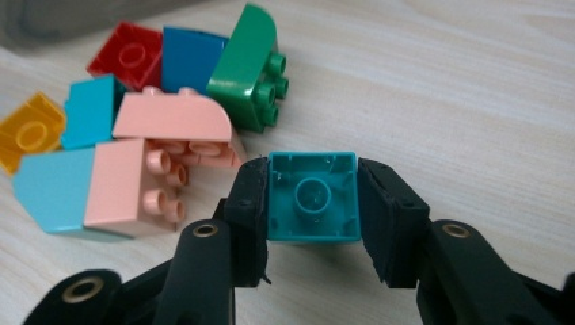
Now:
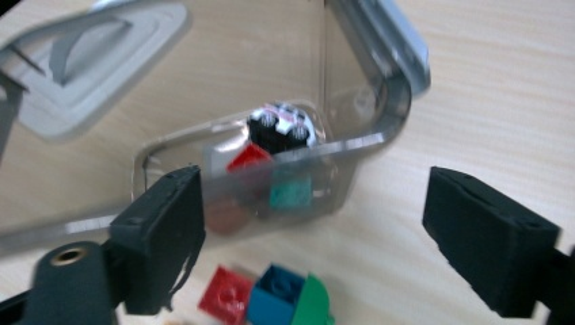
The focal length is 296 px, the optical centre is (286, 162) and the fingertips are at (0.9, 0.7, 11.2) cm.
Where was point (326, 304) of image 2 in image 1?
[273, 35]
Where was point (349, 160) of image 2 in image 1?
out of view
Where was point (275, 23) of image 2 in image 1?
out of view
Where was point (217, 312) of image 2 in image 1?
[117, 73]
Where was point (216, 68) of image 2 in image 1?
out of view
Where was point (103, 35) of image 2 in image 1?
out of view
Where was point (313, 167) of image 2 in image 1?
out of view
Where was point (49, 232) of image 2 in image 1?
out of view
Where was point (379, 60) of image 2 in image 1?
out of view
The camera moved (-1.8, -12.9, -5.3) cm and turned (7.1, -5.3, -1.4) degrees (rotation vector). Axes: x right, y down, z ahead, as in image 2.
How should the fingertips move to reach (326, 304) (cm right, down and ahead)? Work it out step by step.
In image 1: (273, 35)
Lens distortion: small
With the camera's turn undone = (273, 35) rotated by (-7.1, 5.3, 1.4) degrees = (303, 76)
Parallax in y = 76 − 304 = -228 px
Pixels from centre = 76 − 162 = -86 px
Depth = (focal length × move down − pixels from centre × move ahead) ÷ parallax = (296 × (-12.9) − (-86) × (-5.3)) ÷ (-228) = (-3818.4 − 455.8) ÷ (-228) = -4274.2 ÷ (-228) = 18.7 cm
Right of the camera = (x − centre x) × depth ÷ focal length = (326 − 286) × 18.7 ÷ 296 = 2.5 cm
Down from the camera = (y − centre y) × depth ÷ focal length = (304 − 162) × 18.7 ÷ 296 = 9.0 cm
Offset = (right, down, depth) − fingertips = (2.5, 9.0, 18.7) − (0.9, 0.7, 11.2) = (1.6, 8.3, 7.5) cm
Would the fingertips close on that exact spot? no
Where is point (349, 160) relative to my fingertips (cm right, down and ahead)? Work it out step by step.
In image 1: out of view, so can't triangulate
Depth by eye ≈ 12.3 cm
Right of the camera = (x − centre x) × depth ÷ focal length = (349 − 286) × 12.3 ÷ 296 = 2.6 cm
Down from the camera = (y − centre y) × depth ÷ focal length = (160 − 162) × 12.3 ÷ 296 = -0.1 cm
Offset = (right, down, depth) − fingertips = (2.6, -0.1, 12.3) − (0.9, 0.7, 11.2) = (1.7, -0.8, 1.1) cm
Would the fingertips close on that exact spot? maybe
